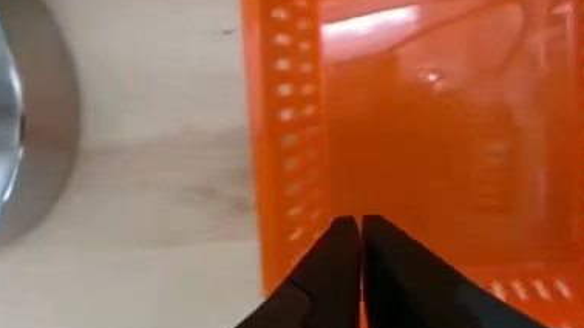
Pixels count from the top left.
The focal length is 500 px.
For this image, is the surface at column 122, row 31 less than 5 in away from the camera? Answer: no
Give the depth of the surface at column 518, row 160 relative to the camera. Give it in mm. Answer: Estimated at 179 mm.
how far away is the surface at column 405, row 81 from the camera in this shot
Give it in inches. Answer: It's 7.1 in away.
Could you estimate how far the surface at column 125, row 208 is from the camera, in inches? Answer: I'd say 8.0 in.
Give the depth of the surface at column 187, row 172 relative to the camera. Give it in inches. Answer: 7.8 in from the camera.
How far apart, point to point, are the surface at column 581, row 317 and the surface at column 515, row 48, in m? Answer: My estimate is 0.095 m.
